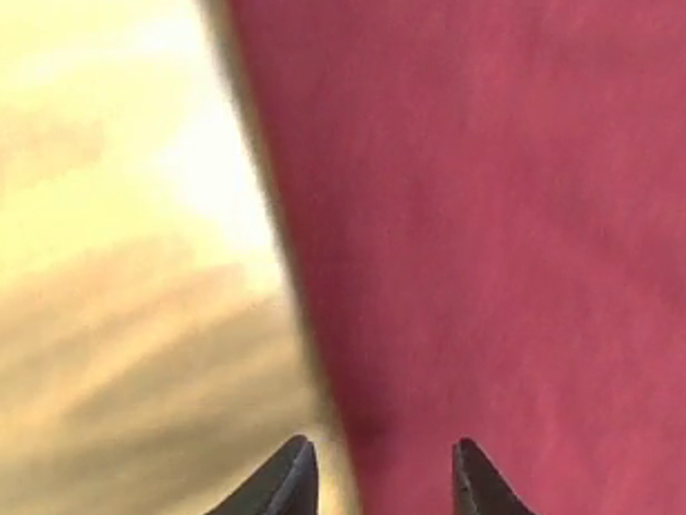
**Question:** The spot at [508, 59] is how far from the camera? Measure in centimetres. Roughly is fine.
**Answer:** 16 centimetres

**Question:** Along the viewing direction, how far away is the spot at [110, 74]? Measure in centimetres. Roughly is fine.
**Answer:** 13 centimetres

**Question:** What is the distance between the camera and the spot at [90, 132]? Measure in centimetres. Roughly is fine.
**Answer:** 13 centimetres

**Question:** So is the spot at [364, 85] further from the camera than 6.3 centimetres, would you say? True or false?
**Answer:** true

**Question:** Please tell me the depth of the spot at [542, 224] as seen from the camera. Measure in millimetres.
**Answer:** 171 millimetres

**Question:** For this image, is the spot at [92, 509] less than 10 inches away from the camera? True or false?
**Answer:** true

